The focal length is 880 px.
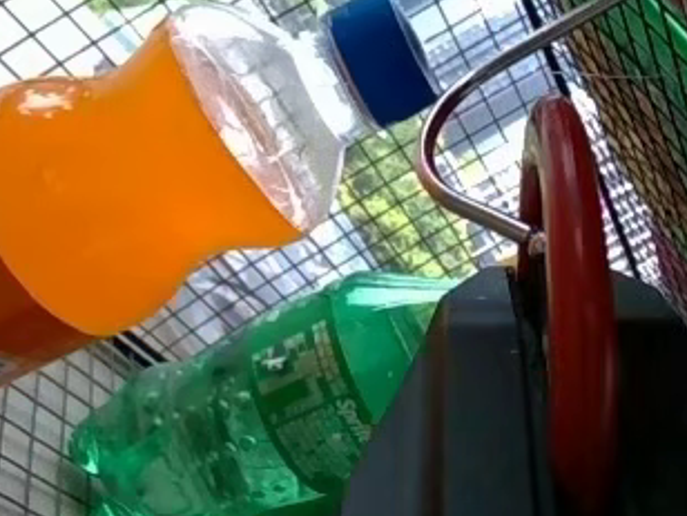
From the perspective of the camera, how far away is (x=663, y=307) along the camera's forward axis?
0.077 meters

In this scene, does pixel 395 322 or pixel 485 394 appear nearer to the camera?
pixel 485 394

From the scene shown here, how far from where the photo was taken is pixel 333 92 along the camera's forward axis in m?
0.200

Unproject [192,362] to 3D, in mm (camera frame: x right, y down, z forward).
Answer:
(-50, 36, 314)

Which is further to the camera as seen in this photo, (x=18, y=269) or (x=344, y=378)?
(x=344, y=378)

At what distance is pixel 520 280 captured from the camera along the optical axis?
82 mm

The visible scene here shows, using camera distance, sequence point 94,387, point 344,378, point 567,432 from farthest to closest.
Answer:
1. point 94,387
2. point 344,378
3. point 567,432

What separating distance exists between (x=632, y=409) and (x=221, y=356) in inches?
9.67

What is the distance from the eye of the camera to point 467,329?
73 mm

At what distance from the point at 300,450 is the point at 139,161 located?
0.390 feet

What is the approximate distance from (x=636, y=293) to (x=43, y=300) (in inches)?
5.82

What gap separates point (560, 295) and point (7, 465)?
0.250m

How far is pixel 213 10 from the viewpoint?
0.194 meters

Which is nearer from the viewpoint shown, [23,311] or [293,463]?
[23,311]

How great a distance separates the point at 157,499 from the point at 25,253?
0.136 meters

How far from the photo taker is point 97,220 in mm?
189

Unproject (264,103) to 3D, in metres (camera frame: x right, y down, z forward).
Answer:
(-0.016, -0.032, 0.186)

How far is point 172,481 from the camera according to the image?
29.8cm

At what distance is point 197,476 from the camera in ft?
0.966

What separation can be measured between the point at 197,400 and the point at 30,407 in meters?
0.054

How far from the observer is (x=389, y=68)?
7.48 inches

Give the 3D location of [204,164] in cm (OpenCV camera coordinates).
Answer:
(-2.7, -1.9, 18.1)

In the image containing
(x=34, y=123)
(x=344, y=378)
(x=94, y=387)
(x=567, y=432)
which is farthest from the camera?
(x=94, y=387)
